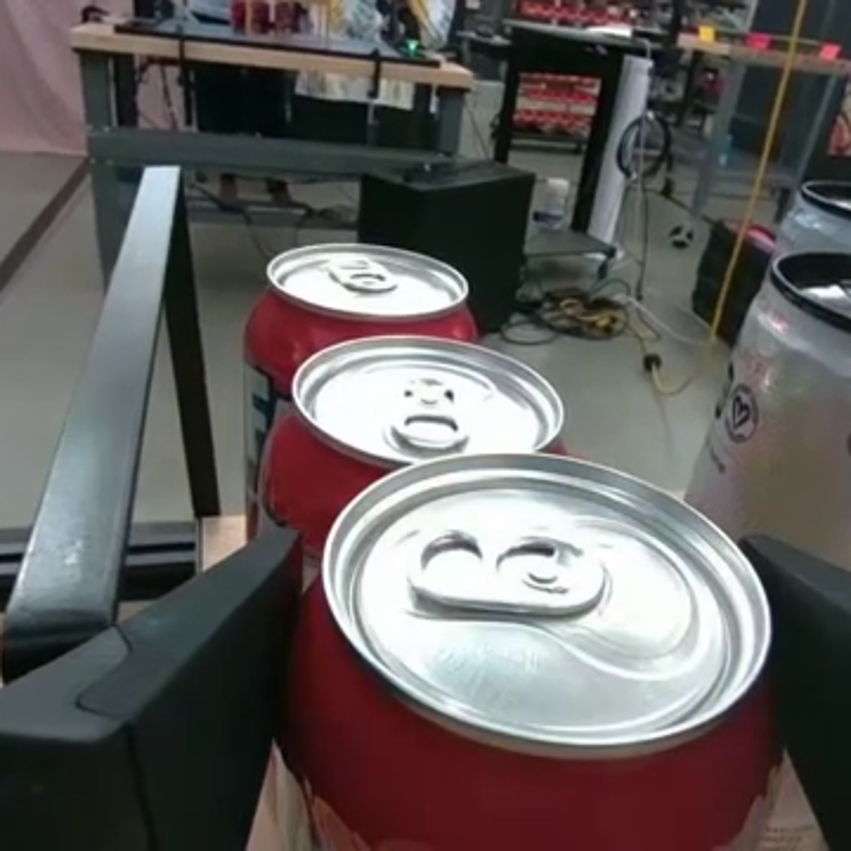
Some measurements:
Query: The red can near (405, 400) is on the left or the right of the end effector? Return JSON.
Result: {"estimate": "left"}
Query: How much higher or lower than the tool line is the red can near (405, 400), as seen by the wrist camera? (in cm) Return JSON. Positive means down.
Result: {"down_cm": -1.0}
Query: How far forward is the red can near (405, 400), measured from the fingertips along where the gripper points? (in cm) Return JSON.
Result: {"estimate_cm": 4.7}
